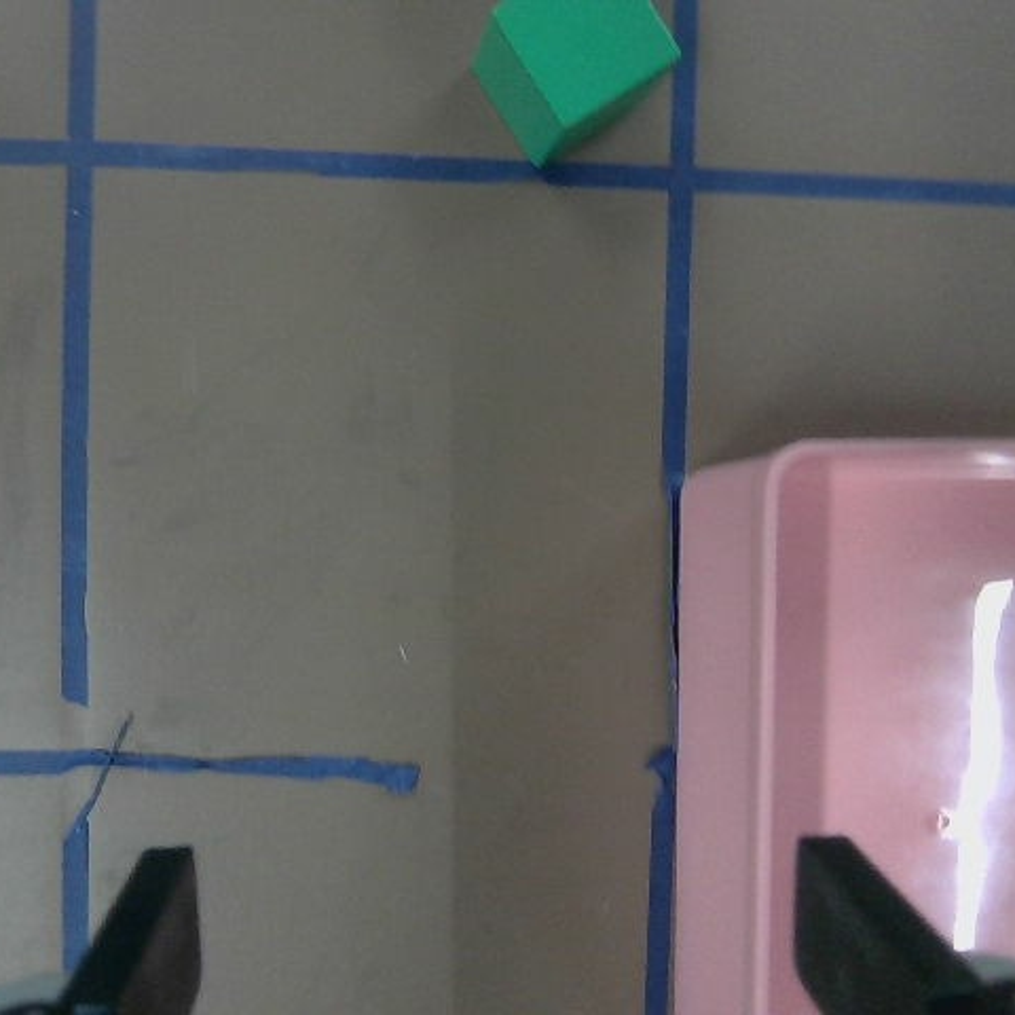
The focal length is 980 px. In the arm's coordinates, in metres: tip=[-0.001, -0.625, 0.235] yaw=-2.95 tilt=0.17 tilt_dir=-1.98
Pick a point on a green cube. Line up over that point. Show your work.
Green cube: at (561, 64)
Going straight down, the gripper lands at: (398, 675)
Offset right in the picture ~ 0.058 m
Offset up in the picture ~ 0.218 m
Picture right, in the arm's axes = (cos(yaw), sin(yaw)) = (cos(-2.95), sin(-2.95)) = (-0.982, -0.190)
Picture up, in the arm's axes = (-sin(yaw), cos(yaw)) = (0.190, -0.982)
Move = offset right * picture right + offset up * picture up = 0.058 * (-0.982, -0.190) + 0.218 * (0.190, -0.982) = (-0.016, -0.225) m
Target = tip + move = (-0.001, -0.625) + (-0.016, -0.225) = (-0.017, -0.850) m
Distance to move = sqrt((-0.016)**2 + (-0.225)**2) = 0.226 m
Already lined up (within 0.02 m)? 0.226 >= 0.02, so no
